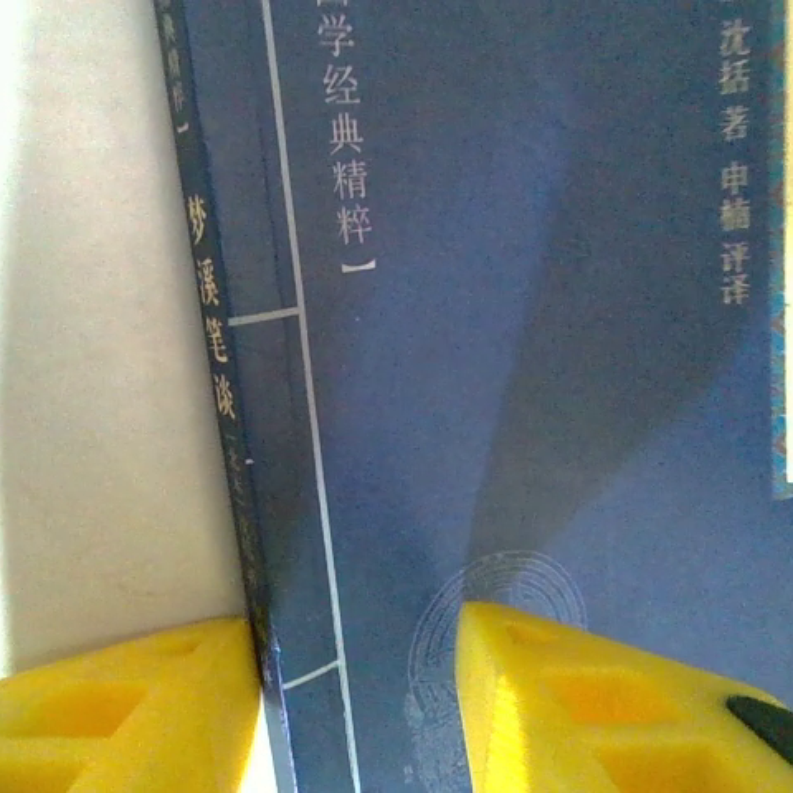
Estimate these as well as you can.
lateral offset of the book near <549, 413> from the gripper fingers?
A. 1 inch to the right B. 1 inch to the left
A
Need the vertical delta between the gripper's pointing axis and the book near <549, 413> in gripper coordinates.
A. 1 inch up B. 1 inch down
A
